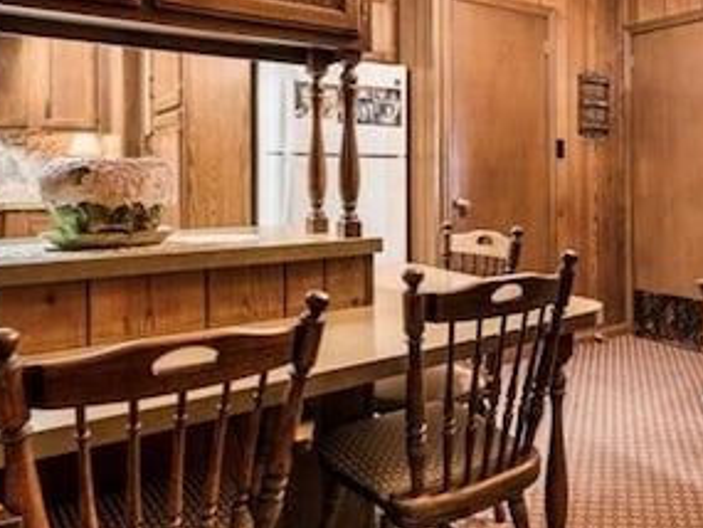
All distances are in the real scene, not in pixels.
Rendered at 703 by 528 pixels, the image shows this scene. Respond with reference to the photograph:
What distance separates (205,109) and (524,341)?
289cm

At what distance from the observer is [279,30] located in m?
1.87

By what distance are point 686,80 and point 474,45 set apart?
4.71 feet

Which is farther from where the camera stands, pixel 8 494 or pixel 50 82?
pixel 50 82

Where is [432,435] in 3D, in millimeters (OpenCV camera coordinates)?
(219, 427, 1835)

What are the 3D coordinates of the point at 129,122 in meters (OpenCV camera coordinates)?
(-1.25, -0.86, 4.48)

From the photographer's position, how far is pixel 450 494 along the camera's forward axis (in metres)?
1.57

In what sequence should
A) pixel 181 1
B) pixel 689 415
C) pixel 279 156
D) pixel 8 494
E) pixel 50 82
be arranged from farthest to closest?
pixel 50 82
pixel 279 156
pixel 689 415
pixel 181 1
pixel 8 494

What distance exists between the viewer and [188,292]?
182 centimetres

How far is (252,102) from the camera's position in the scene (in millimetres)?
3948

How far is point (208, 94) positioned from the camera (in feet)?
13.2

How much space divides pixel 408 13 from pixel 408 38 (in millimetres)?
149

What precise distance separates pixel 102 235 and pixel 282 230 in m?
0.59

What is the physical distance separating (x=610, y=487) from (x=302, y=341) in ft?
6.15

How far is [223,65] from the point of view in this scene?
4004 mm

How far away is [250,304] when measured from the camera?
1.91 metres

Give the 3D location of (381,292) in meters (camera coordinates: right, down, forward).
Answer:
(0.11, 0.08, 2.27)

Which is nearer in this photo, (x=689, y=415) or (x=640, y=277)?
(x=689, y=415)

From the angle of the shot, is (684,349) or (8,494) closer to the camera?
(8,494)

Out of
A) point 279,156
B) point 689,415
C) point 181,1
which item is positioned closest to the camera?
point 181,1

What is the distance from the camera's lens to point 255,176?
3.98m

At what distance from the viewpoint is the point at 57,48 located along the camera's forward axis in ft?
14.7

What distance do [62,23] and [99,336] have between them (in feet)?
2.45
